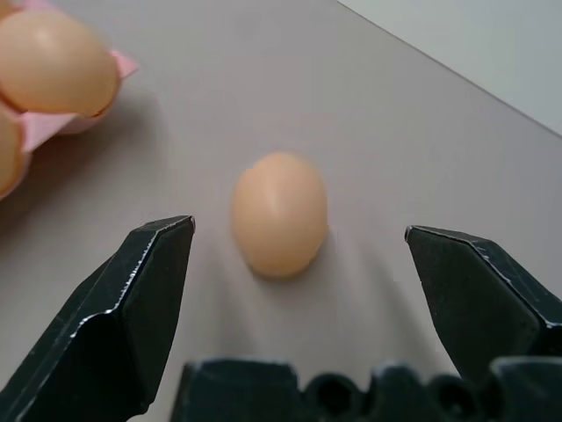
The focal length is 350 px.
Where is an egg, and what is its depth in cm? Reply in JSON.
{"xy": [281, 214], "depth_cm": 12.6}
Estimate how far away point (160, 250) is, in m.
0.072
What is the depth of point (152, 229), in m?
0.076
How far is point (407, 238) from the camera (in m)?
0.102
